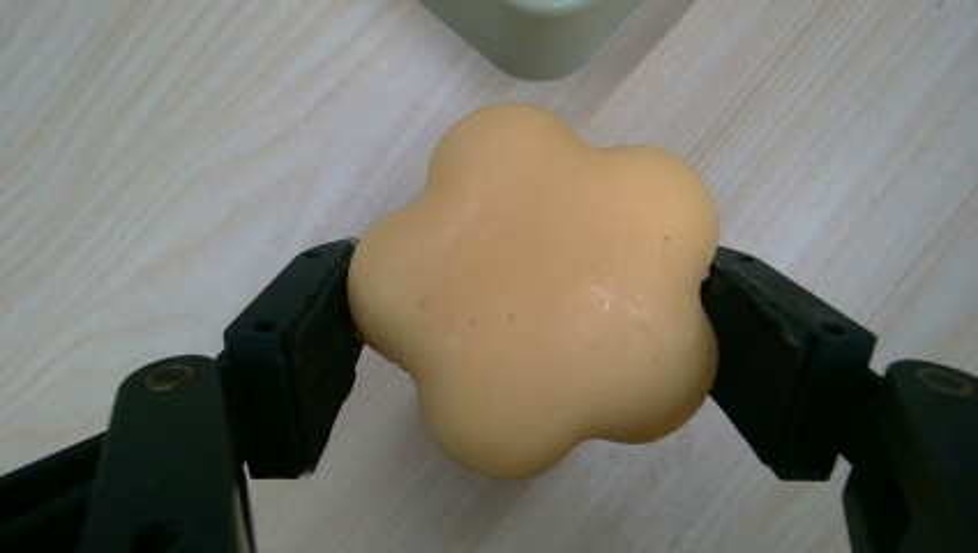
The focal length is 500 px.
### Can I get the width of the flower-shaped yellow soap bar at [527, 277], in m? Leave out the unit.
0.057

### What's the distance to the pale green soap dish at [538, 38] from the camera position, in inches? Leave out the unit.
5.4

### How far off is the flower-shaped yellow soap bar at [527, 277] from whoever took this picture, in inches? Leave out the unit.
3.1

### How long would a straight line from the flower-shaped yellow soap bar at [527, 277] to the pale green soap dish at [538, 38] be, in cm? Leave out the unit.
8.9

